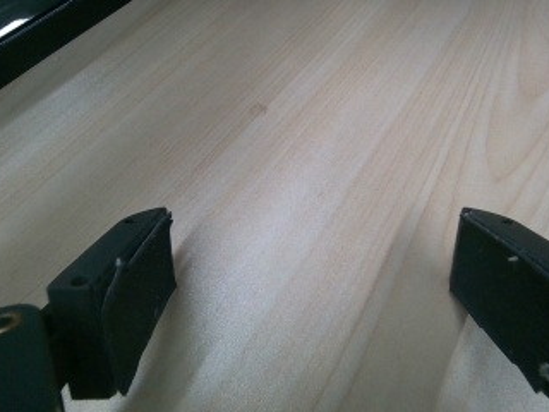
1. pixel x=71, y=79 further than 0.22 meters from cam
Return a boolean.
false
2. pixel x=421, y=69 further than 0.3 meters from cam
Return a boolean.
false
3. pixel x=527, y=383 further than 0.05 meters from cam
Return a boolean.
true
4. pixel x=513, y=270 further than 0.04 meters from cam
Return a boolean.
true
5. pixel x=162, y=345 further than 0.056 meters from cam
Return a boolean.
true
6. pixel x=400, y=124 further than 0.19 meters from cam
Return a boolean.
false
